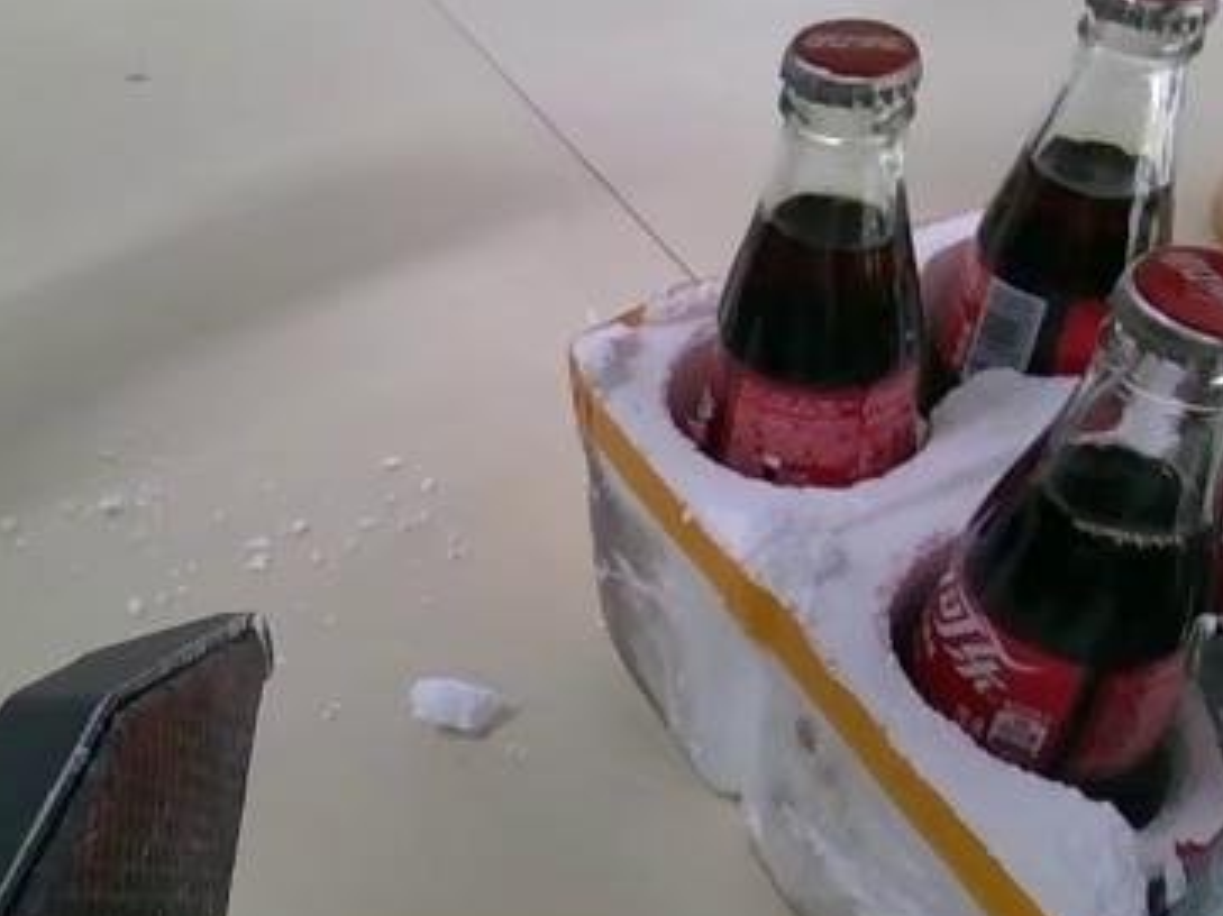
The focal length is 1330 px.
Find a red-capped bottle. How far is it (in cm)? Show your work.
Location: (813, 375)
Opposite edges: (801, 483), (815, 26)
Apparent size = √((815 - 801)² + (483 - 26)²) = 457 px
Real size ≈ 10.1 cm
Depth = focal length · real size / apparent size = 1330 · 10.1 / 457 = 29.4 cm
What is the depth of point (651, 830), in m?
0.36
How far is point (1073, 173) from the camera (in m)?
0.32
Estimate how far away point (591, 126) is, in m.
0.61
